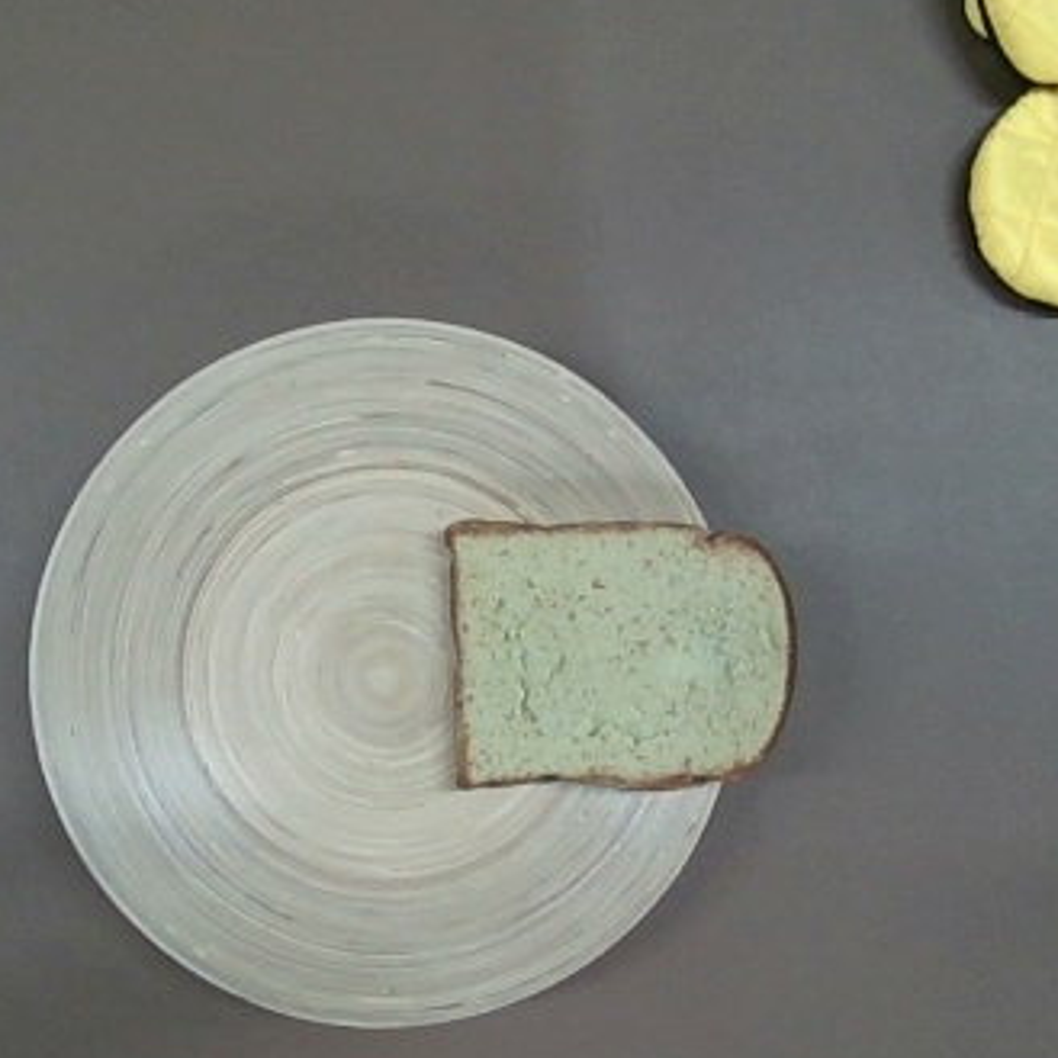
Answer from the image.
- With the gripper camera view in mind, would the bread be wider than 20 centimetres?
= No
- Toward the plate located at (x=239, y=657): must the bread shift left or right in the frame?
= left
